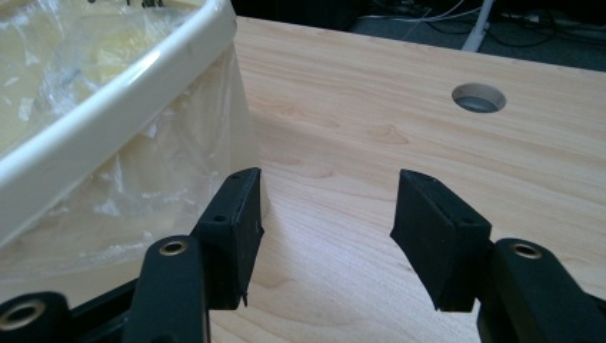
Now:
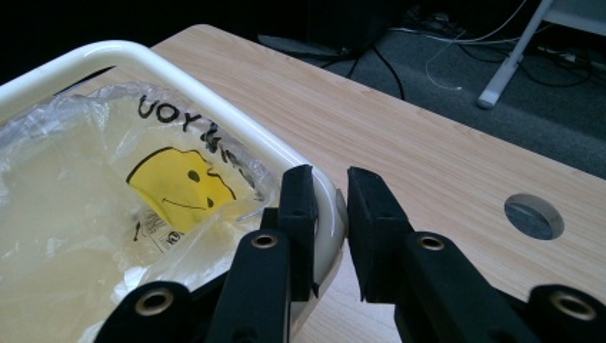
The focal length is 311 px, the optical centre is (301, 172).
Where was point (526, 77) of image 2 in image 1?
[496, 43]
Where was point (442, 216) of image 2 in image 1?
[395, 110]
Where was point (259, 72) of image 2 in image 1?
hidden
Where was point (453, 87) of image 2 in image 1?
hidden
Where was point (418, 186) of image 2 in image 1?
[372, 92]
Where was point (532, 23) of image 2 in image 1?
out of view
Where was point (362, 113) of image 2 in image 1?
[318, 48]
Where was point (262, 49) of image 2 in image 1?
hidden
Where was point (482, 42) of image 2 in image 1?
[448, 16]
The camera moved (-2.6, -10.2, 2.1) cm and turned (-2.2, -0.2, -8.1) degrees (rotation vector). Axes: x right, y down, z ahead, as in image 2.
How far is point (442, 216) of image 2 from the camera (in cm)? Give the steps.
Match in image 1: (395, 110)
Lens distortion: small
With the camera's turn undone = (395, 110) rotated by (2.2, 0.2, 8.1) degrees = (406, 112)
Shift in y = 112 - 216 = -104 px
Pixels from centre = 112 - 172 = -60 px
Depth = (focal length * move down - pixels from centre * move ahead) / shift = (311 * (-10.2) - (-60) * 2.1) / (-104) = (-3172.2 - (-126)) / (-104) = -3046.2 / (-104) = 29.3 cm
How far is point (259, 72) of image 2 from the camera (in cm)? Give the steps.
Match in image 1: hidden, so can't triangulate
Depth by eye ~ 43.9 cm
